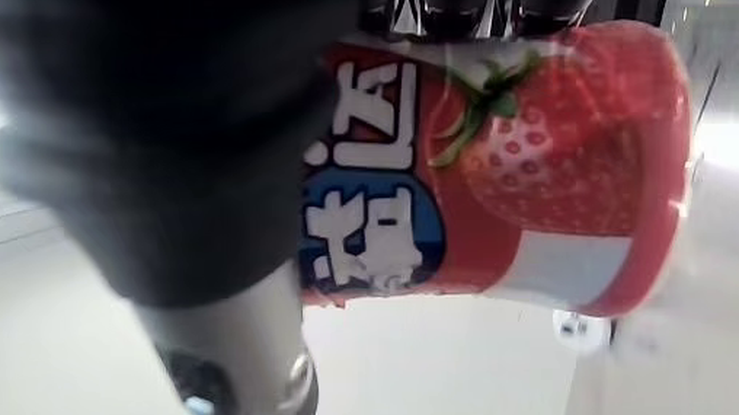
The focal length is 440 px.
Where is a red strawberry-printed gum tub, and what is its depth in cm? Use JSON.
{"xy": [498, 168], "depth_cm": 8.5}
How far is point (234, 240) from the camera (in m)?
0.064
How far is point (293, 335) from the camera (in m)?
0.081
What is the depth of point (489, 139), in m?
0.084
